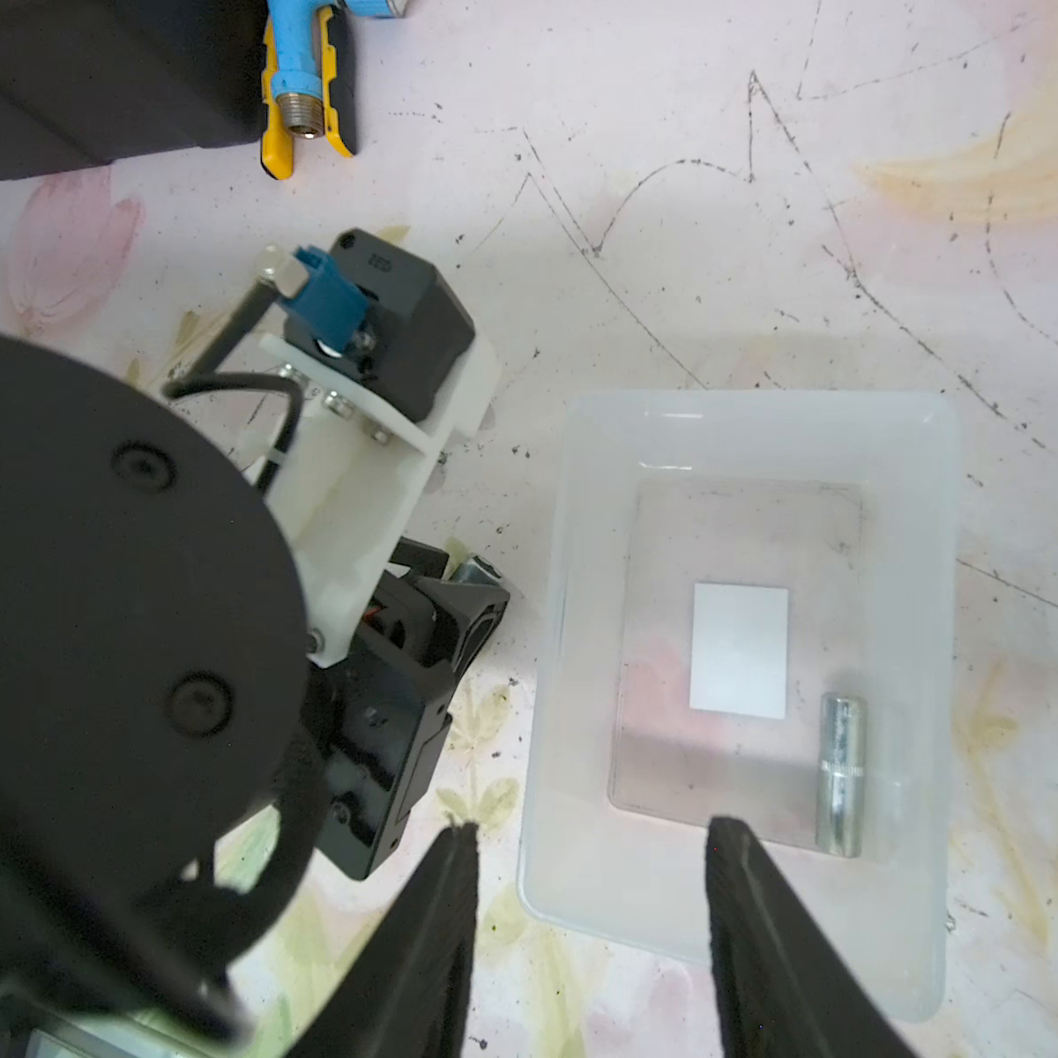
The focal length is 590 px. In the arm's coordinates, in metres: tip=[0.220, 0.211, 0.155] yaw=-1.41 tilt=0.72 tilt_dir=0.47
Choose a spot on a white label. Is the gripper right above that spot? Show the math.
White label: at (740, 649)
Where the gripper would land: (685, 738)
Gap right in the image ≈ 0.022 m
Gap up in the image ≈ 0.032 m
Image right, in the arm's axes = (cos(yaw), sin(yaw)) = (cos(-1.41), sin(-1.41)) = (0.160, -0.987)
Image up, in the arm's axes = (-sin(yaw), cos(yaw)) = (0.987, 0.160)
Move = gap right × image right + gap up × image up = 0.022 × (0.160, -0.987) + 0.032 × (0.987, 0.160) = (0.035, -0.017) m
New position = tip + move = (0.220, 0.211) + (0.035, -0.017) = (0.255, 0.194) m
Distance to move = √(0.035² + (-0.017)²) = 0.039 m
Lined up (within 0.02 m)? 0.039 ≥ 0.02, so no
